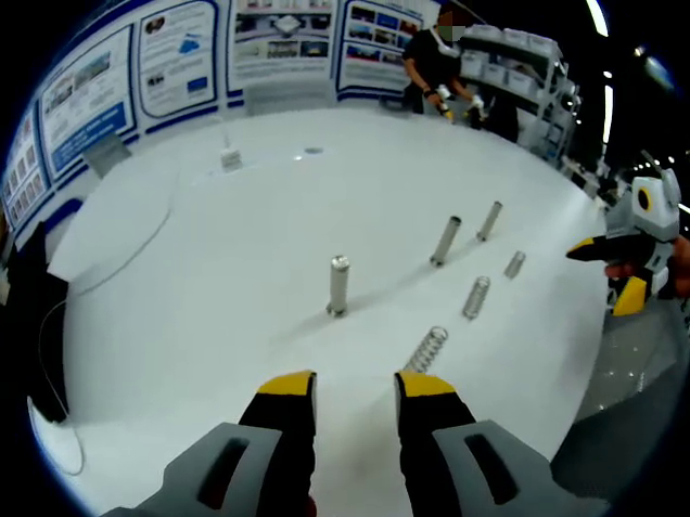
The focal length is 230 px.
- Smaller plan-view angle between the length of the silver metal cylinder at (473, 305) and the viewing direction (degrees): 37
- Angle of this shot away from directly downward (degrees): 45
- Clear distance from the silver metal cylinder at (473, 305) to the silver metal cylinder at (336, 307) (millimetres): 107
